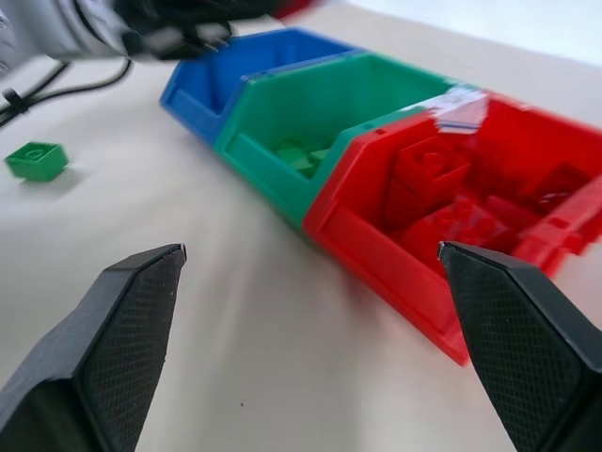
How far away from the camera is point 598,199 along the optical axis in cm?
19.4

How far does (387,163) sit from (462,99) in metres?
0.092

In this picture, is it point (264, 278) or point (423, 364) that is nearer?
point (423, 364)

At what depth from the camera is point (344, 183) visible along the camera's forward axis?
0.230m

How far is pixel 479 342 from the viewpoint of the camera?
0.082 m

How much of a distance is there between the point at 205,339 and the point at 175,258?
133 millimetres

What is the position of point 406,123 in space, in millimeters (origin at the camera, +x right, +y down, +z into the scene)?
(74, -66, 247)

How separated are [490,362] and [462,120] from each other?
0.242 m

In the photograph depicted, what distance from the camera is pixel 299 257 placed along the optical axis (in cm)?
25.6

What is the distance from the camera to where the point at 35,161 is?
316 millimetres

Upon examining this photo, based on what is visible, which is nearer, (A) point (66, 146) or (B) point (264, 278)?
(B) point (264, 278)

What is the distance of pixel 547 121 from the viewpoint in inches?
10.11

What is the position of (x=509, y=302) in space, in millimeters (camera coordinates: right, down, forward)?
(42, 15, 72)

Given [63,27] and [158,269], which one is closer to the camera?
[158,269]

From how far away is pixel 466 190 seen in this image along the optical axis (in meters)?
0.291

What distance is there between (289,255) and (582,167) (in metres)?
0.205

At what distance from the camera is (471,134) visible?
0.291 meters
